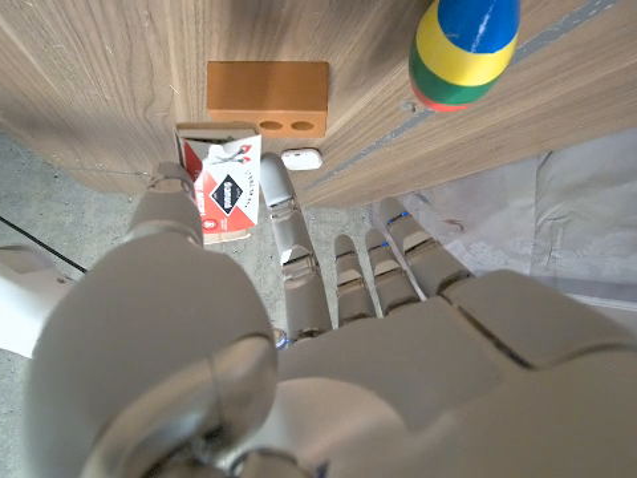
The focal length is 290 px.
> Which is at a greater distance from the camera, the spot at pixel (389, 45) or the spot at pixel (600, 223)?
the spot at pixel (600, 223)
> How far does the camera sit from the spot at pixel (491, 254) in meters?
about 0.534 m
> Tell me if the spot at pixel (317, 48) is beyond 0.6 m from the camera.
nope
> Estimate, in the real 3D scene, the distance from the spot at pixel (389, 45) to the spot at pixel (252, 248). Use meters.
about 0.726 m
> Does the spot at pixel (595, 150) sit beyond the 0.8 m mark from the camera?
nope
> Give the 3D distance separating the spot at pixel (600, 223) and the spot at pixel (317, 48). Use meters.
about 0.421 m
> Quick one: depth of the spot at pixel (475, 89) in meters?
about 0.176 m
